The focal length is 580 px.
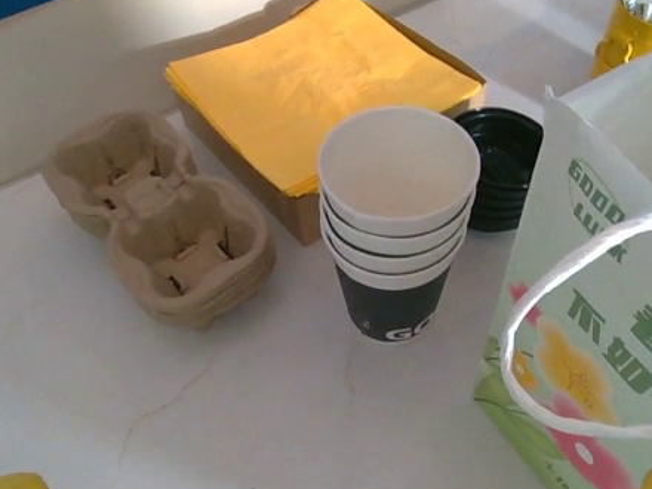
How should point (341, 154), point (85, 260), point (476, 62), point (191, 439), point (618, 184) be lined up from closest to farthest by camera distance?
point (618, 184) → point (341, 154) → point (191, 439) → point (85, 260) → point (476, 62)

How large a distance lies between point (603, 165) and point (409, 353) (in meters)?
0.265

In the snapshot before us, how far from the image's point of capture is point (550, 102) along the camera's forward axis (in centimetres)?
18.9

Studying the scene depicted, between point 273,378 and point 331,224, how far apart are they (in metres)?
0.142

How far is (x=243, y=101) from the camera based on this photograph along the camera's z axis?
1.693 ft

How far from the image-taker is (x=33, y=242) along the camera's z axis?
0.516m

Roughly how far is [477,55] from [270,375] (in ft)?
1.350

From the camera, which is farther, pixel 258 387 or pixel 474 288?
pixel 474 288

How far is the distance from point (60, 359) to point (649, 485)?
0.438 meters

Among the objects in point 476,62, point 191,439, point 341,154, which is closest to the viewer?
point 341,154

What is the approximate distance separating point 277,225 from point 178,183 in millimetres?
92

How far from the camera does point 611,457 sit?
259 mm

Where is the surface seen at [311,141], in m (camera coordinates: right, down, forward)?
(-0.011, -0.082, 0.478)

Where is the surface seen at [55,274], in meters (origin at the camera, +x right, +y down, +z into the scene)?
(-0.228, 0.026, 0.492)

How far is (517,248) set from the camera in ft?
0.829

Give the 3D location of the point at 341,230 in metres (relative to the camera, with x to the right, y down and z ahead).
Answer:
(0.009, -0.007, 0.322)

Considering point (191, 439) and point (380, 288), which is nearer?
point (380, 288)

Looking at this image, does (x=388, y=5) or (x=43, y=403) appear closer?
(x=43, y=403)

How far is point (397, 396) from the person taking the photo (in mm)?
401

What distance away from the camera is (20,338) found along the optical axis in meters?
0.455

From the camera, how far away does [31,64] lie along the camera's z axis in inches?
20.93

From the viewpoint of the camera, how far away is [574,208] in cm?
20.2

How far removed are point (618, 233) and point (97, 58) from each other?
21.32 inches
